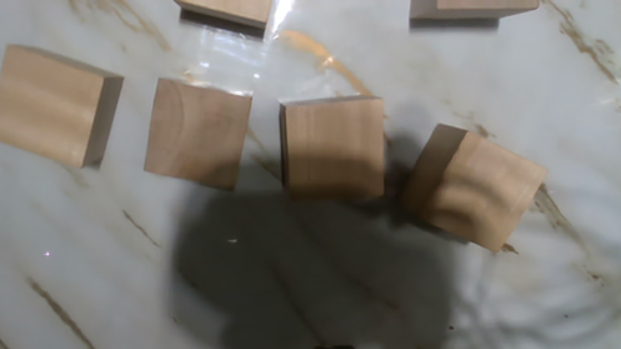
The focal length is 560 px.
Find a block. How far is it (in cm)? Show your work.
Pixel: (58, 95)
Opposite edges: (38, 153), (68, 59)
Size in the image = √((68 - 38)² + (153 - 59)²) = 99 px
Real size ≈ 6.0 cm
Distance from the camera = focal length · real size / size in the image = 560 · 6.0 / 99 = 33.9 cm
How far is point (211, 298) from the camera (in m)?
0.436
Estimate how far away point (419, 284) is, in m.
0.431
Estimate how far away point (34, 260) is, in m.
0.431
